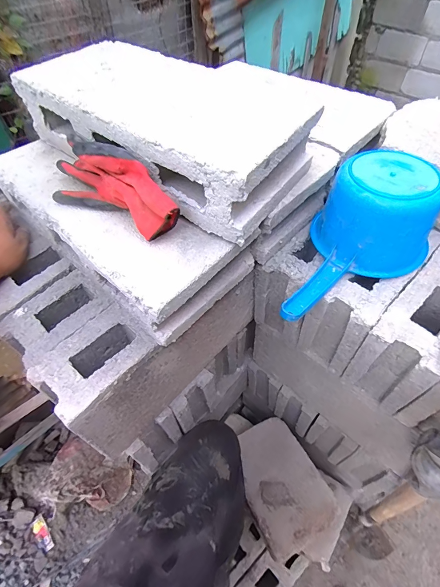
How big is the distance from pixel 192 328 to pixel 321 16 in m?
2.437

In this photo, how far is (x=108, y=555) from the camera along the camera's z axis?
1.596 ft

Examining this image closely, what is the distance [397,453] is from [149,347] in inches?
20.31

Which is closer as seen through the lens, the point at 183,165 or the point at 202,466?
the point at 183,165

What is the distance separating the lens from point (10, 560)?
1.081 m

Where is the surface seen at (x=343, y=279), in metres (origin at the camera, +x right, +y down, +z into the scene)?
(0.183, -0.021, 0.481)

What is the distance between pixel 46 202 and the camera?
0.437 meters

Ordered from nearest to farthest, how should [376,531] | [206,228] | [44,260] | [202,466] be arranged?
[206,228] < [44,260] < [202,466] < [376,531]

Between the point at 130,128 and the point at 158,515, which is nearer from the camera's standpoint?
the point at 130,128

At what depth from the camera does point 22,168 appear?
471mm

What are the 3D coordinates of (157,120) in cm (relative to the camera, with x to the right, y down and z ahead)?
(-7.1, -19.7, 36.9)

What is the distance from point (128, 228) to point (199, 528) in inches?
19.65

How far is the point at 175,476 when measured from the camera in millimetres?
584

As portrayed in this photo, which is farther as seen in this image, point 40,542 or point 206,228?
point 40,542

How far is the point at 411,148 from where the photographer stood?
1.620 ft

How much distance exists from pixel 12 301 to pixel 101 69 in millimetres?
352

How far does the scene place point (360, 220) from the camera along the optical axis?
1.411 feet

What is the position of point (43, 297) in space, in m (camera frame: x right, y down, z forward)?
(-0.254, 0.006, 0.468)

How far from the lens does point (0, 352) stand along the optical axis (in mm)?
1369

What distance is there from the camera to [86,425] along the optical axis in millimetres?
395

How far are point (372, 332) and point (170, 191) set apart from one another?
32.2 centimetres

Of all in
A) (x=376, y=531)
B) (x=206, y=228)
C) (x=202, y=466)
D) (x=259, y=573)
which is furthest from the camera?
(x=376, y=531)

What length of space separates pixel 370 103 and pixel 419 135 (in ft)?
0.458
